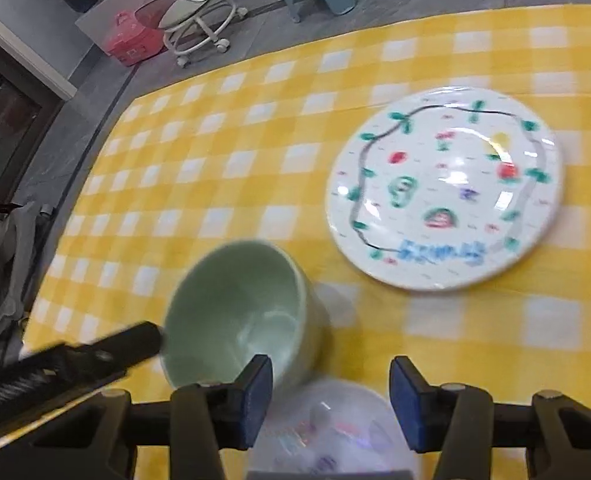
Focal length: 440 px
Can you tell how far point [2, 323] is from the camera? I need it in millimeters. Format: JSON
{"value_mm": 1244}
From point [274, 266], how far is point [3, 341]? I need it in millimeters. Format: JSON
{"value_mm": 1576}
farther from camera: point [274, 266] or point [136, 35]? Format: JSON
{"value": "point [136, 35]"}
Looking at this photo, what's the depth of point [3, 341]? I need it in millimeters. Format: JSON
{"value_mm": 1340}
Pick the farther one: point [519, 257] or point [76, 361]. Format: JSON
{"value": "point [519, 257]"}
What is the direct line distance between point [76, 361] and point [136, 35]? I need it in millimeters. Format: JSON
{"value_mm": 1829}
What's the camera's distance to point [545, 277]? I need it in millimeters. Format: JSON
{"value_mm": 201}
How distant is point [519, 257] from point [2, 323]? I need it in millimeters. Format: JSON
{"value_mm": 1546}
